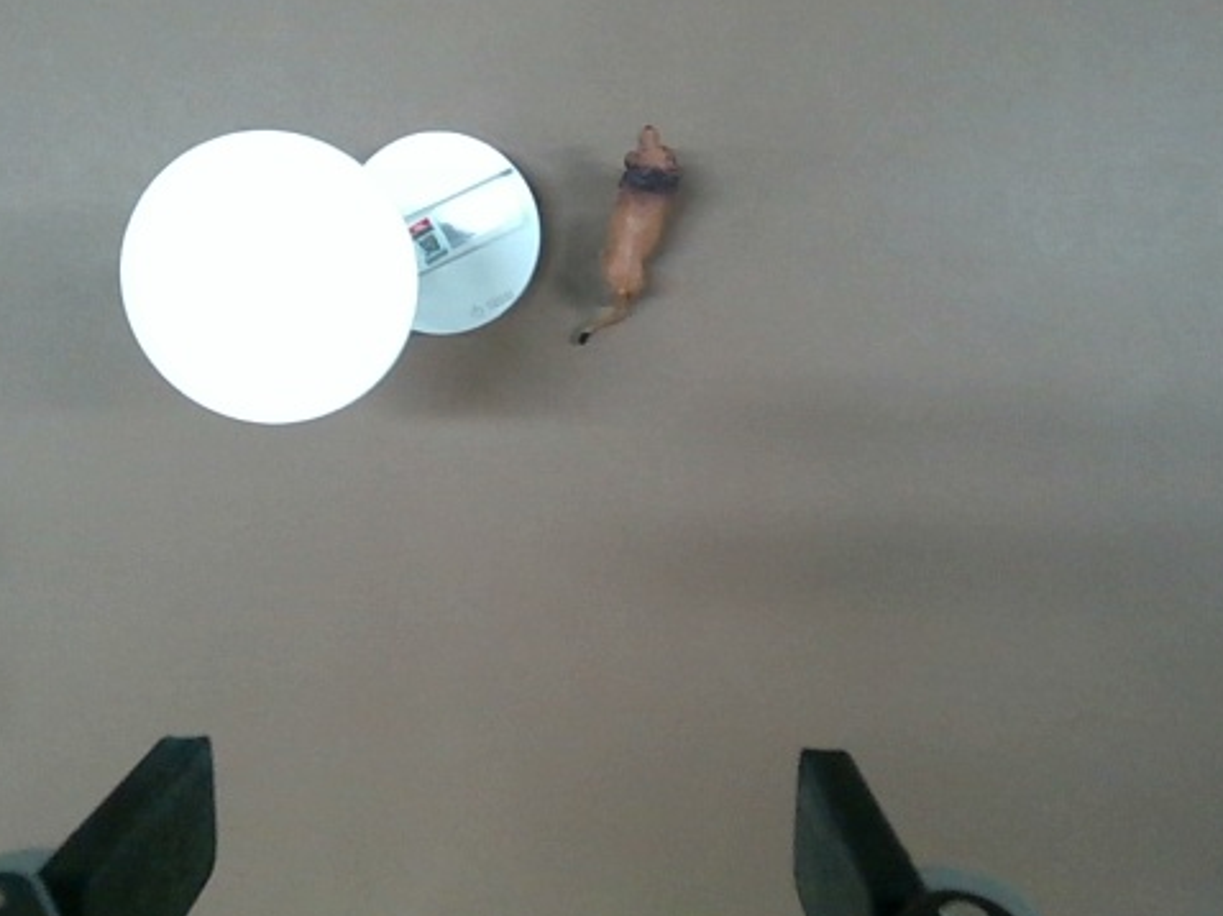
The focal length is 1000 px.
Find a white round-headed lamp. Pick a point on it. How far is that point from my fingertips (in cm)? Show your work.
Where the fingertips would meet: pixel (506, 805), depth: about 16.4 cm
White round-headed lamp: pixel (267, 254), depth: about 39.9 cm
Ahead = object depth - fingertip depth = 39.9 - 16.4 = 23.5 cm
Right of the fingertips: about -11.1 cm
Down from the fingertips: about -13.3 cm
Distance = sqrt(ahead^2 + right^2 + down^2) = sqrt(23.5^2 + (-11.1)^2 + (-13.3)^2) = 29.2 cm
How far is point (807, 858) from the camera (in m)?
0.144
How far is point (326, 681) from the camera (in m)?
0.661
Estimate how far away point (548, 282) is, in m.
0.622
